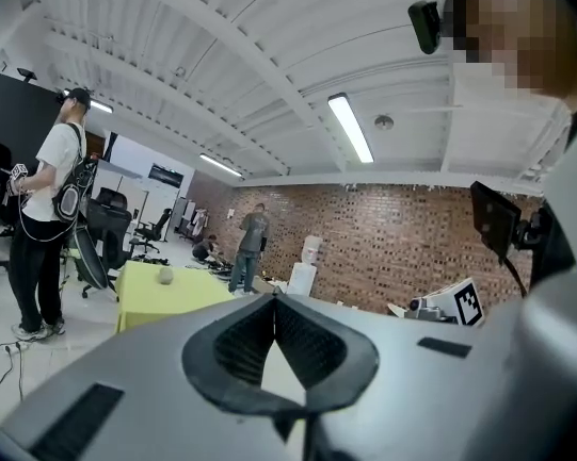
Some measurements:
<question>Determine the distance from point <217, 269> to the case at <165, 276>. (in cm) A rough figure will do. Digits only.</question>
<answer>284</answer>
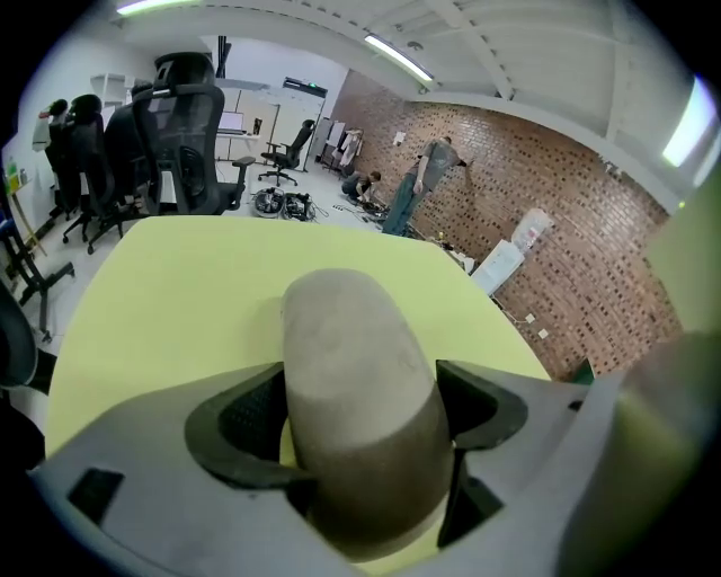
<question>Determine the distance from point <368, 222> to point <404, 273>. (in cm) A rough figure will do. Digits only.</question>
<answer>234</answer>
